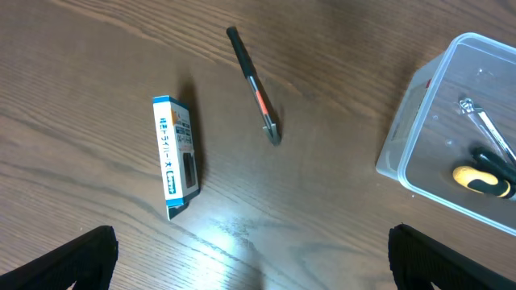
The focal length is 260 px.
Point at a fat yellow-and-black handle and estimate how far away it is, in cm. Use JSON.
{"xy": [476, 180], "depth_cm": 34.0}
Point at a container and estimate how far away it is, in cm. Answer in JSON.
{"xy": [434, 135], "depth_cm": 37.6}
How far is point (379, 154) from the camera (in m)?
0.379
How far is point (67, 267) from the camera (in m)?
0.070
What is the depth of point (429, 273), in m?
0.068
